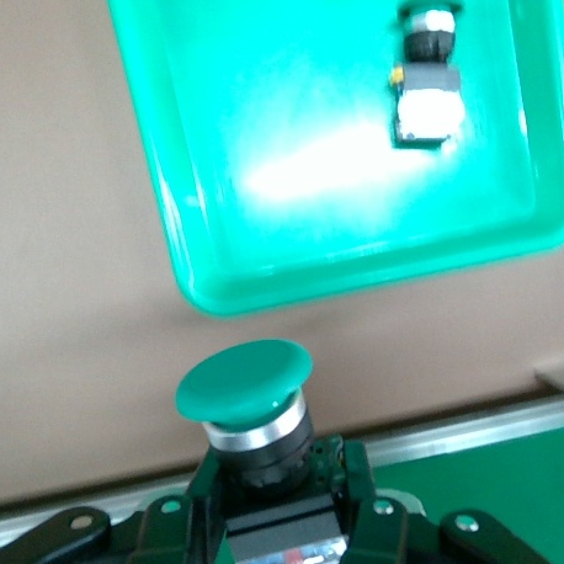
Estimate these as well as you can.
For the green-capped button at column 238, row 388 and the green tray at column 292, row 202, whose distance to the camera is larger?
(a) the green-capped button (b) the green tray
b
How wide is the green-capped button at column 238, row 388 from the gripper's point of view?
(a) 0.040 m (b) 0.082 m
a
